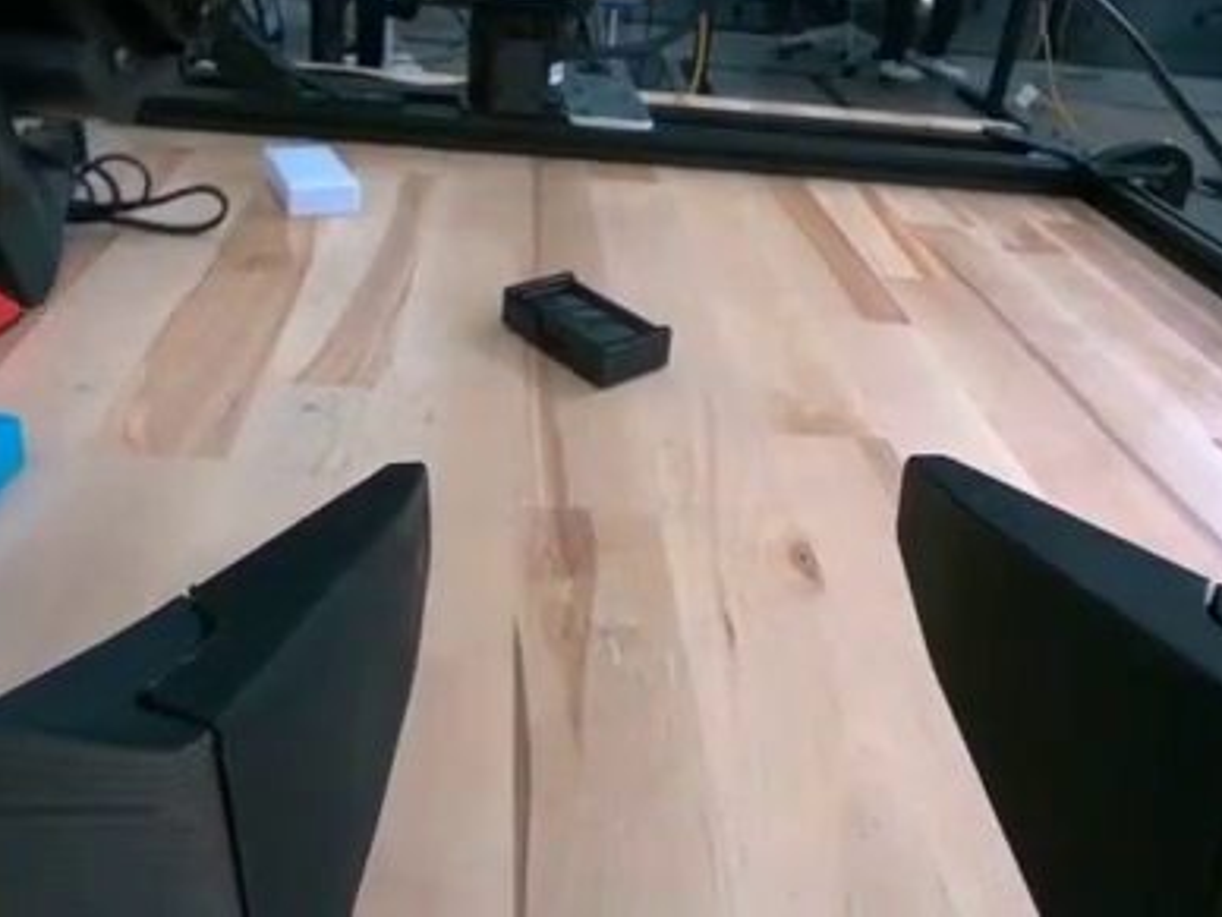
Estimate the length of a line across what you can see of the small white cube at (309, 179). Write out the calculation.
True size: about 4.2 cm
Endpoints: (269, 179), (357, 179)
Size in pixels = 357 - 269 = 88 px
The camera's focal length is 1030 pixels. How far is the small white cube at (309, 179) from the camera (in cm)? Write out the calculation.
Depth = focal length * true size / size in pixels = 1030 * 4.2 / 88 = 49.2 cm
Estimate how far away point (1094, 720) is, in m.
0.07
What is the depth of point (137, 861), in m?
0.05
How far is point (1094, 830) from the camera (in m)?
0.07
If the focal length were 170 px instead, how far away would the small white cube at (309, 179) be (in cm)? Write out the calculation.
Depth = focal length * true size / size in pixels = 170 * 4.2 / 88 = 8.1 cm
